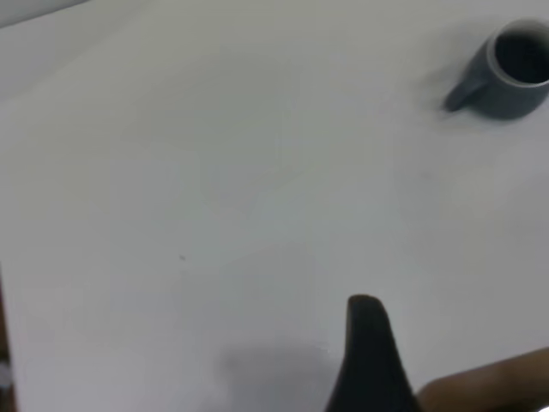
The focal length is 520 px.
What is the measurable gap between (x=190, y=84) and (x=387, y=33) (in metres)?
0.254

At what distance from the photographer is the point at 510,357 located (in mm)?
560

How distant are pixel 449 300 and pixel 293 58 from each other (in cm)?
34.4

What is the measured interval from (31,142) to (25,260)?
14.8cm

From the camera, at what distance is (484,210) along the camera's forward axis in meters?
0.598

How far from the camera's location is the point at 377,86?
0.642 meters

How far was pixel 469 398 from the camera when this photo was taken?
0.554 m

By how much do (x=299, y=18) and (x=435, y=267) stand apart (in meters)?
0.351

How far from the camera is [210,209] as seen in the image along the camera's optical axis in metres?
0.624

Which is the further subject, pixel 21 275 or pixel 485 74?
pixel 21 275

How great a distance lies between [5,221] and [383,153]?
46.0 centimetres

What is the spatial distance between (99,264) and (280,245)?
0.699ft

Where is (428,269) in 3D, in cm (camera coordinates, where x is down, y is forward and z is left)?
(6.4, 58.7, -16.5)

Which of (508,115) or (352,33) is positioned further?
(352,33)

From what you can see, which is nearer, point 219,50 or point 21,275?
point 21,275

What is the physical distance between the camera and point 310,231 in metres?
0.608

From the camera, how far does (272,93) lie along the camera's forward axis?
65.1 centimetres

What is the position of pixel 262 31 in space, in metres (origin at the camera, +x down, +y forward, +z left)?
(-0.230, 0.671, 0.022)

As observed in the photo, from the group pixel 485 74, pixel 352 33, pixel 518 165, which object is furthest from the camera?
pixel 352 33

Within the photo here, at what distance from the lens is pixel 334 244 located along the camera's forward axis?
23.71 inches

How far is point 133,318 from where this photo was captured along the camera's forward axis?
60.0 cm

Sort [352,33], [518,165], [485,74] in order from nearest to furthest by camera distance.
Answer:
[485,74] → [518,165] → [352,33]

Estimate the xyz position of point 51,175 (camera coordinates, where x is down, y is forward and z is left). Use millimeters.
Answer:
(-45, 649, 280)
